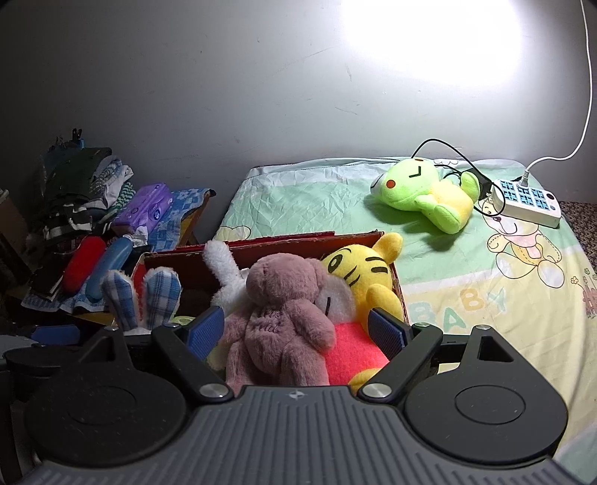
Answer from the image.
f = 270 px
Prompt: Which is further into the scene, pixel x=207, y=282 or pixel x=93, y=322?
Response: pixel x=93, y=322

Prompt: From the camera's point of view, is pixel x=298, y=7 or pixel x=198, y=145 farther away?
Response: pixel x=198, y=145

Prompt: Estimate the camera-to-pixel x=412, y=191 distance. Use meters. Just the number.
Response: 0.445

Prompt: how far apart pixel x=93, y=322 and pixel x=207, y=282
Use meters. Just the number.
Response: 0.325

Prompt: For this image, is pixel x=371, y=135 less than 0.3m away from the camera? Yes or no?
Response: No.

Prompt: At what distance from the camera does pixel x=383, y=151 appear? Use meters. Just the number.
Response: 0.651

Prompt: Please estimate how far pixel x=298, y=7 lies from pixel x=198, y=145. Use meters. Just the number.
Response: 0.445

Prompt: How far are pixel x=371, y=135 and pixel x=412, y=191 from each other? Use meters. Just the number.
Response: 0.252

